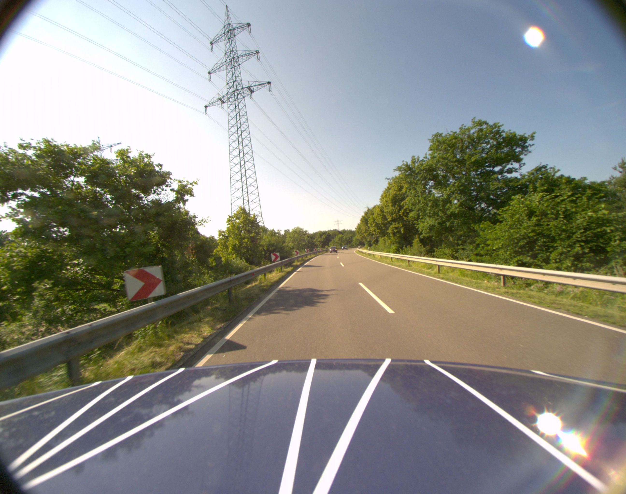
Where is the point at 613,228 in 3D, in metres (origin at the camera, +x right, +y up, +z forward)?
(10.34, 0.73, 7.60)

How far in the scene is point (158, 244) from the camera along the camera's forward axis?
26.2ft

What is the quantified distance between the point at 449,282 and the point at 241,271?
1140 cm

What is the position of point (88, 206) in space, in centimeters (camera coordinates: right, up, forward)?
(-710, 134, 691)

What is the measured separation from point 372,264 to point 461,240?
6448mm

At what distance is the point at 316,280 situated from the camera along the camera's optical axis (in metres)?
10.9

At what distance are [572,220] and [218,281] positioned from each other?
51.5 ft

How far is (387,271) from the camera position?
13634 mm

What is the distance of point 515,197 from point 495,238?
11.4ft

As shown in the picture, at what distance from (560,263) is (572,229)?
1.36 m

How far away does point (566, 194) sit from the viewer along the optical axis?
10.5 meters

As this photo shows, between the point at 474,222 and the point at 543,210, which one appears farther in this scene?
the point at 474,222

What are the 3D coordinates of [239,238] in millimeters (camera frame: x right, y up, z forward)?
(-6397, 890, 18764)

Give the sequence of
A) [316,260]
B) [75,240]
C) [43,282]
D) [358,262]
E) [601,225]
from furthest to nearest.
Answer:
[316,260] → [358,262] → [601,225] → [75,240] → [43,282]

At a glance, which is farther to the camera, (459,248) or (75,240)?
(459,248)

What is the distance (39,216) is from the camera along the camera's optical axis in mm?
5364

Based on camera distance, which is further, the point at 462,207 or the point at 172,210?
the point at 462,207

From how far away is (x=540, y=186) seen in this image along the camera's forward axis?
1078cm

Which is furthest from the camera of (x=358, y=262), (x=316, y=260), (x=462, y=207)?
(x=316, y=260)

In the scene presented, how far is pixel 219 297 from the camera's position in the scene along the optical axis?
553 cm

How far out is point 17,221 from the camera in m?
5.36

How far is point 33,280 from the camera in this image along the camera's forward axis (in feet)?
16.6

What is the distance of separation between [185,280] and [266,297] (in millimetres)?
3555
